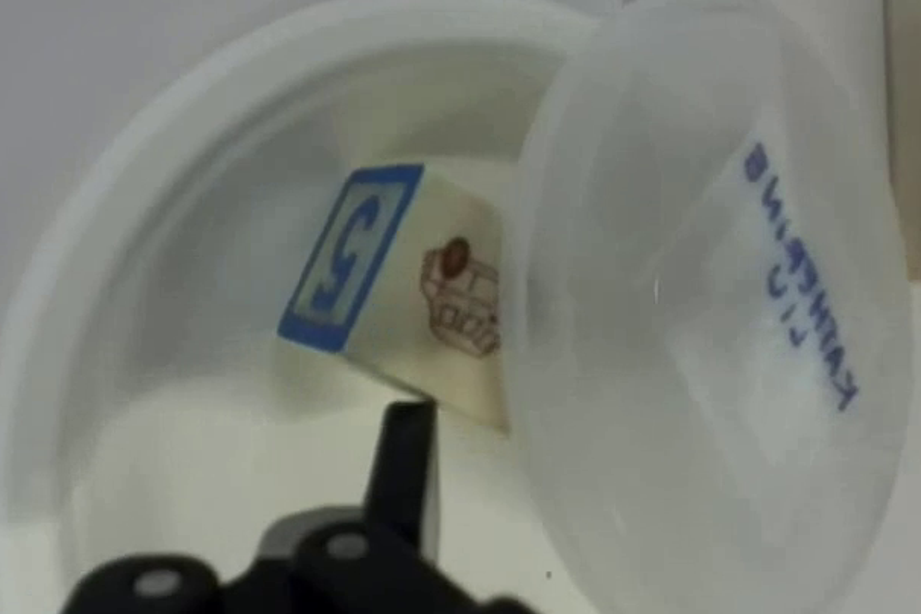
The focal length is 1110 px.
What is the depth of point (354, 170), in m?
0.174
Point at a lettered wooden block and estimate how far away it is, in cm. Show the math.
Location: (405, 275)
Edges: (387, 384), (468, 190)
Size in the image = sqrt((468 - 387)**2 + (384 - 190)**2) = 210 px
True size ~ 3.0 cm
Depth = focal length * true size / size in the image = 1110 * 3.0 / 210 = 15.9 cm
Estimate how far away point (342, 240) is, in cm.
16.8
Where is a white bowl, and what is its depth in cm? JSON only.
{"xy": [15, 429], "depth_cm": 15.1}
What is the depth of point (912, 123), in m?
0.235
